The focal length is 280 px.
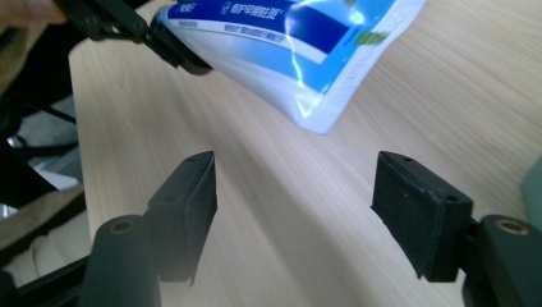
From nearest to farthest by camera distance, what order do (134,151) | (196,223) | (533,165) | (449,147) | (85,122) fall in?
1. (196,223)
2. (533,165)
3. (449,147)
4. (134,151)
5. (85,122)

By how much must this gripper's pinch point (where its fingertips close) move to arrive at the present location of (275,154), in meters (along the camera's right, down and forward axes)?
(-0.004, -0.006, 0.136)

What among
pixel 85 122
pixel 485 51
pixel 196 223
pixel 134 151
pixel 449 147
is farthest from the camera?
pixel 85 122

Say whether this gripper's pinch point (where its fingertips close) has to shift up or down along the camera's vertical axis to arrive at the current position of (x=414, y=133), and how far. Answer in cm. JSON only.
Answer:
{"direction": "up", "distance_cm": 2.2}

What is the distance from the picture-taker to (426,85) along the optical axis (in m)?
0.242

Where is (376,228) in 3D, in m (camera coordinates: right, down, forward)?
(0.075, 0.053, 0.196)

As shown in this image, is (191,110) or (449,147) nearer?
(449,147)

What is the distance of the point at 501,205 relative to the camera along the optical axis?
0.182 meters

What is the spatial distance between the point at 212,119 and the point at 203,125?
0.45 inches

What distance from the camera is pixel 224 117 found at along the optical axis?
0.290 meters

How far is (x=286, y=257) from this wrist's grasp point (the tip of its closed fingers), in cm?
11.3

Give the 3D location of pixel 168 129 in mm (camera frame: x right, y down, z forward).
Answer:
(-111, -25, 301)

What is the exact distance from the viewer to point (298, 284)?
7.51 inches

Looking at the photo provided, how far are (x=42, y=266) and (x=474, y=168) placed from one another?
0.463 m

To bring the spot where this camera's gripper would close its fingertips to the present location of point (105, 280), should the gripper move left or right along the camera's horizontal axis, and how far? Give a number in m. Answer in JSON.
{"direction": "left", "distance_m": 0.039}

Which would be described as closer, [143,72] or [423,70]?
[423,70]

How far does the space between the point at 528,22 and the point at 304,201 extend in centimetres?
25.5

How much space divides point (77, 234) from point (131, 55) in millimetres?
251

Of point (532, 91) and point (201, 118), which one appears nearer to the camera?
point (532, 91)

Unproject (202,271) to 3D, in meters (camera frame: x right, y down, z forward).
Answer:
(-0.052, 0.091, 0.213)

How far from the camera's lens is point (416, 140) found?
0.721 feet

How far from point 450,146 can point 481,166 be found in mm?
24

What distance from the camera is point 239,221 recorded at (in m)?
0.225

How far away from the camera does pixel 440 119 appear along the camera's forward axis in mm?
223

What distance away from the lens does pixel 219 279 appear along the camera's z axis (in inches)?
8.12

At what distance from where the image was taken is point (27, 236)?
356 millimetres

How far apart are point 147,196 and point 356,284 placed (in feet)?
0.640
